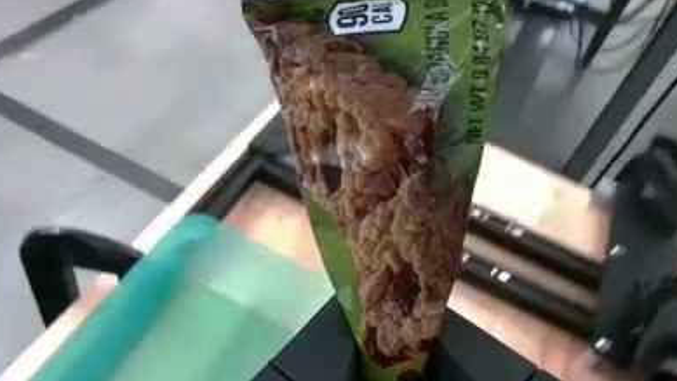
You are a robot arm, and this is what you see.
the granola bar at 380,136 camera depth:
7.9 centimetres
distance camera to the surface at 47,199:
152.5 centimetres
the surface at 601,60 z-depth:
220.0 centimetres
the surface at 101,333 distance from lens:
33.5 centimetres
